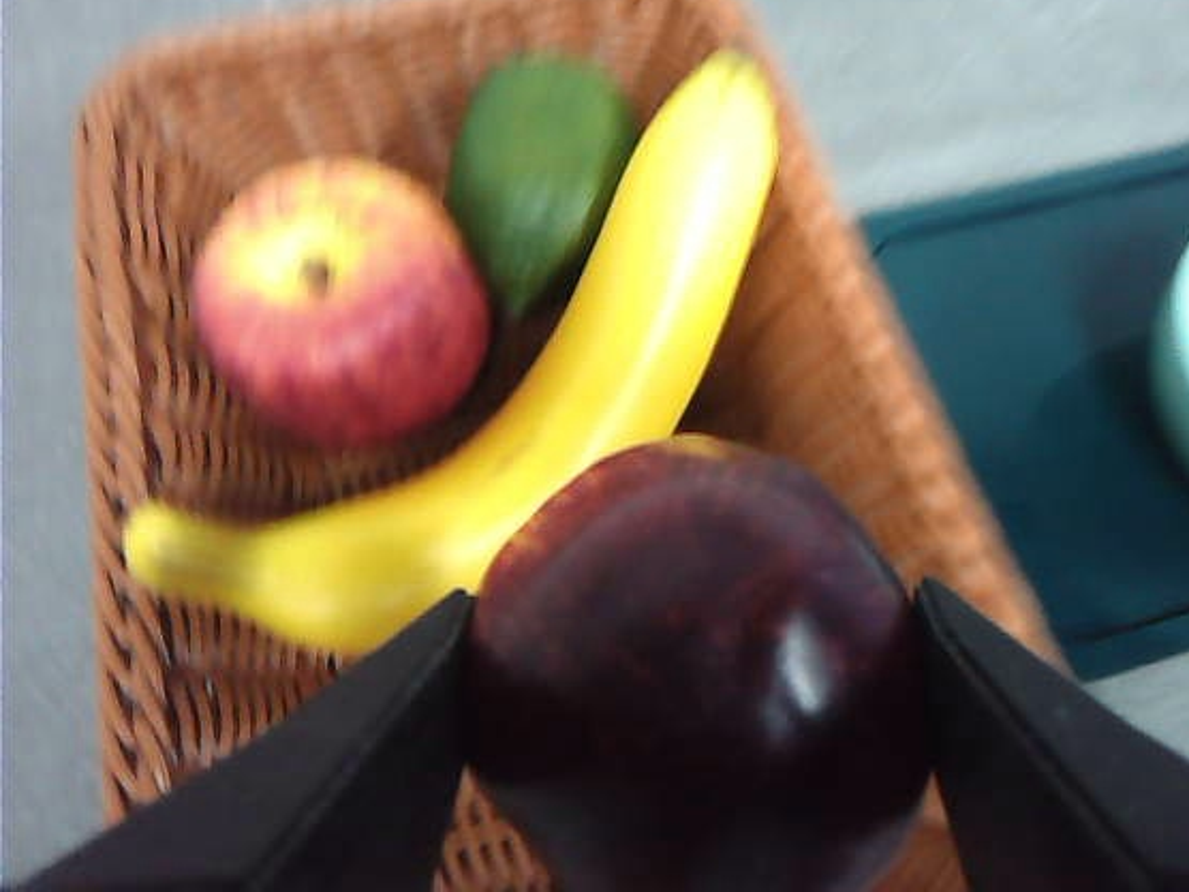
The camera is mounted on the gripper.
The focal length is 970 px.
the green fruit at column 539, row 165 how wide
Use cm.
4.8cm.

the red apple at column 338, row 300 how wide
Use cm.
6.8cm.

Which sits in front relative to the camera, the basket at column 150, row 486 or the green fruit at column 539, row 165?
The basket.

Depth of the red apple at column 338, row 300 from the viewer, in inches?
9.5in.

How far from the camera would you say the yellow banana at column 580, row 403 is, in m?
0.254m.

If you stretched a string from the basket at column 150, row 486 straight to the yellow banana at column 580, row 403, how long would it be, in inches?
4.1in.

